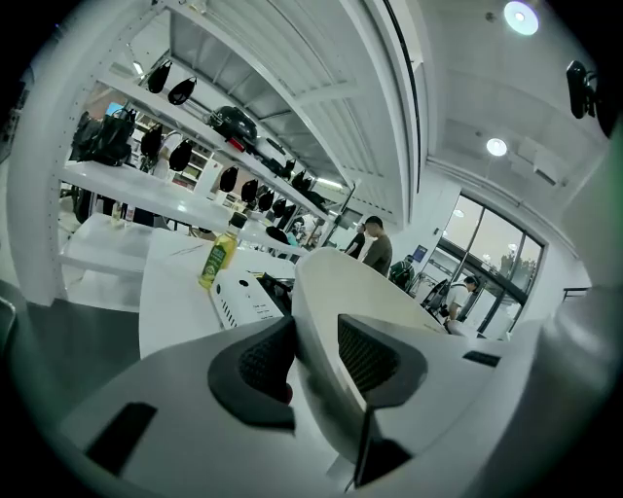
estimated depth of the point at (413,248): 384.0 centimetres.
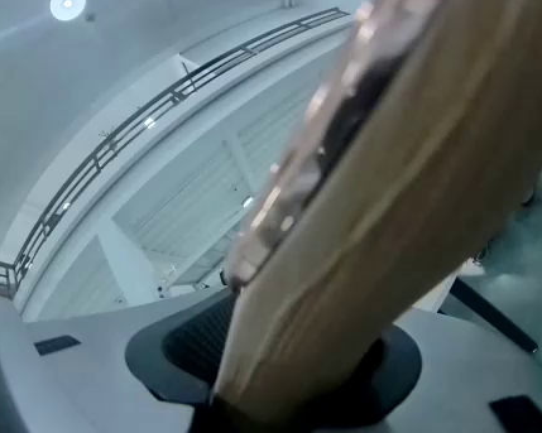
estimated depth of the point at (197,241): 327.4 centimetres.
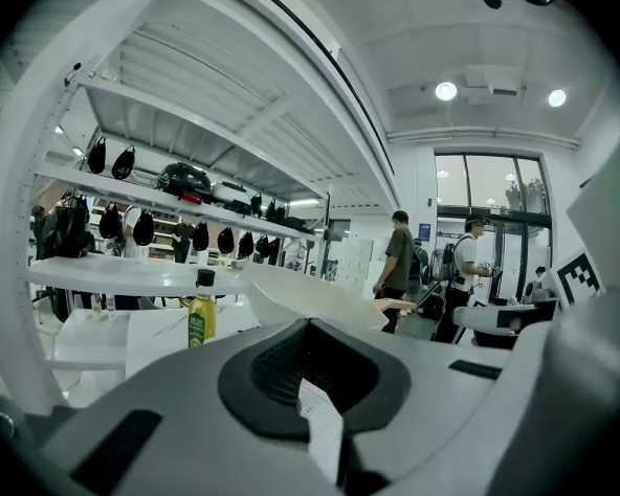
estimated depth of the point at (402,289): 130.3 centimetres.
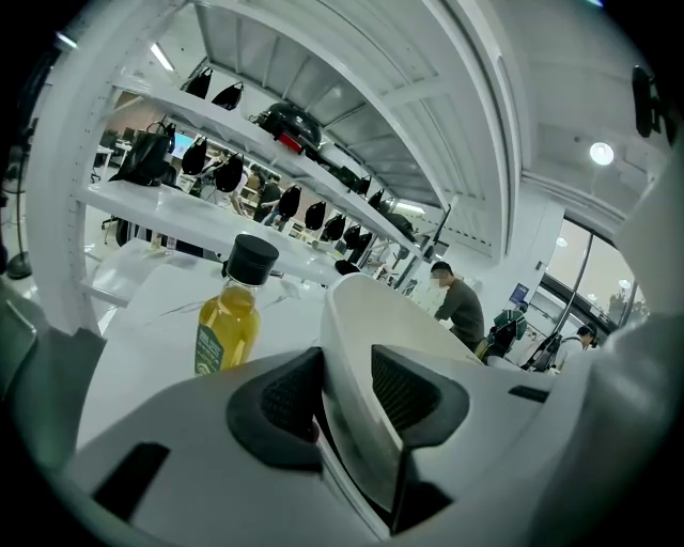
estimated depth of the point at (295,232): 499.4 centimetres.
